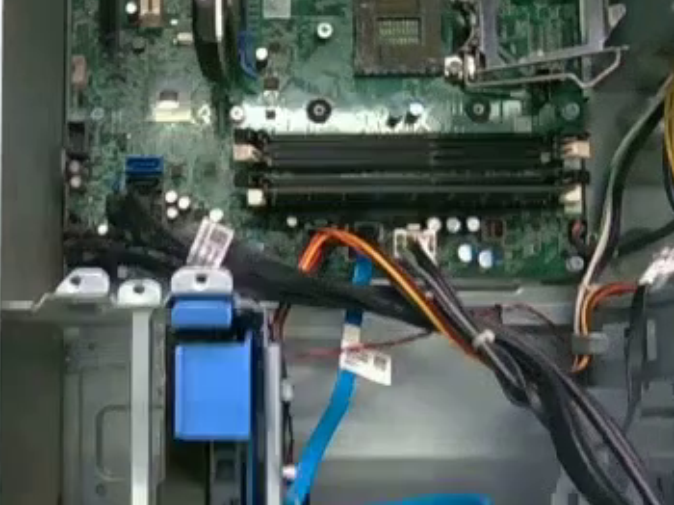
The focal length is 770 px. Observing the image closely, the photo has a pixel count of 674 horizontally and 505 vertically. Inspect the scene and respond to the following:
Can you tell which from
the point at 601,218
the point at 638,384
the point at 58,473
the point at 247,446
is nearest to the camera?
the point at 247,446

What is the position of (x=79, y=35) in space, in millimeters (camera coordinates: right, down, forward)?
(-124, -104, 365)

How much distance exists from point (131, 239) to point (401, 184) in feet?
0.397

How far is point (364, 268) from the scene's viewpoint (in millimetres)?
325

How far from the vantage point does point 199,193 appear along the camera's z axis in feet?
1.182

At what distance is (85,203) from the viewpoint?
35.4cm

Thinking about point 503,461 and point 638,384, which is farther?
point 503,461

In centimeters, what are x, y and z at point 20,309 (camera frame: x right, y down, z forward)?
(-9.2, 1.6, 21.2)

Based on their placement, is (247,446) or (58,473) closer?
(247,446)

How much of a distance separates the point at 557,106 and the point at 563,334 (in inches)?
4.22

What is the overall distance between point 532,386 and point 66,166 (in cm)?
22.3

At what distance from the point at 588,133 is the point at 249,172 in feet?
0.535

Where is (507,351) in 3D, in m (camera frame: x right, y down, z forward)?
(0.066, 0.040, 0.308)

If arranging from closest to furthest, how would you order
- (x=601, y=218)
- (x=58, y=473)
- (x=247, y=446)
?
(x=247, y=446)
(x=58, y=473)
(x=601, y=218)

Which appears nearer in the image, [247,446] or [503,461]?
[247,446]

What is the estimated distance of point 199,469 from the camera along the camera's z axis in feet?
0.700

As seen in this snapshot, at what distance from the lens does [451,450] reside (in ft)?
1.227

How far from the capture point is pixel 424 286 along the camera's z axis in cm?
31.7

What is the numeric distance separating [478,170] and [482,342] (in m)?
0.098

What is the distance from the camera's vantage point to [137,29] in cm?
36.8

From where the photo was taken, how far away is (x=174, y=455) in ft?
0.699

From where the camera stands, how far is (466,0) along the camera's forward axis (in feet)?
1.247

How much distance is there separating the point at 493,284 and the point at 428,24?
127mm
